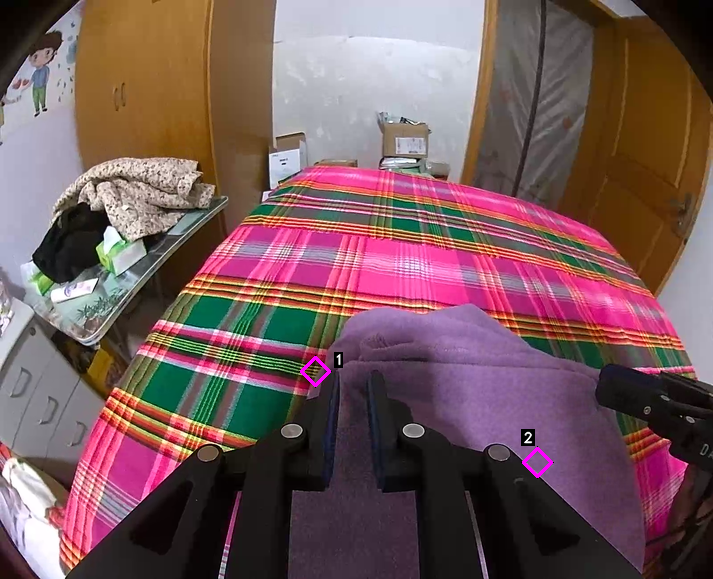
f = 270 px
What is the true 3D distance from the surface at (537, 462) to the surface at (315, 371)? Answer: Roughly 15.1 centimetres.
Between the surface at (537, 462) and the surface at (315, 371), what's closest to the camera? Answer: The surface at (537, 462).
